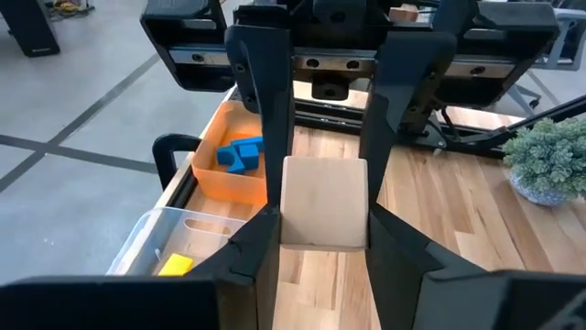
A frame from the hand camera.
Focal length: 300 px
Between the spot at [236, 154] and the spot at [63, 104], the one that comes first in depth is the spot at [236, 154].
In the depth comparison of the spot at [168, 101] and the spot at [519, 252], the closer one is the spot at [519, 252].
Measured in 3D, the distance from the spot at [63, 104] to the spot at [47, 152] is 0.56 m.
